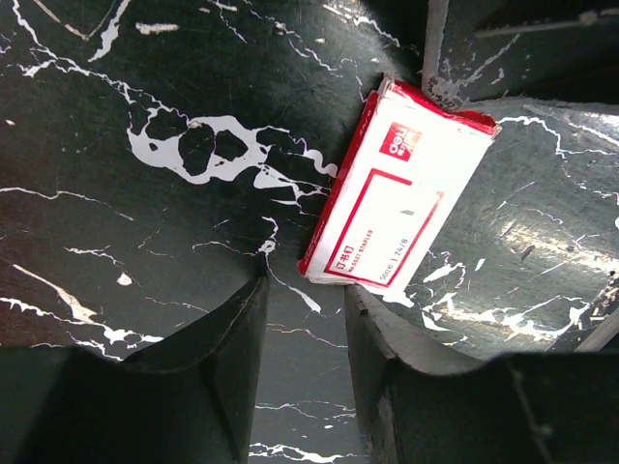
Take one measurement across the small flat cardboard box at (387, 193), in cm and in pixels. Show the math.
True span ≈ 4.0 cm
Endpoints: (338, 173), (446, 218)
Span in the image = √((446 - 338)² + (218 - 173)²) = 117 px
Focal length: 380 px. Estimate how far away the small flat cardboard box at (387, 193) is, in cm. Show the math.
Depth = focal length · true span / span in the image = 380 · 4.0 / 117 = 13.0 cm
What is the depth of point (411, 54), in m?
0.111
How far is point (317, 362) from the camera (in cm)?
17.7
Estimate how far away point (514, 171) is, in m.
0.133
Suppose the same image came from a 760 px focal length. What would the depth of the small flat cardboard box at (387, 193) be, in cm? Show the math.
Depth = focal length · true span / span in the image = 760 · 4.0 / 117 = 26.0 cm
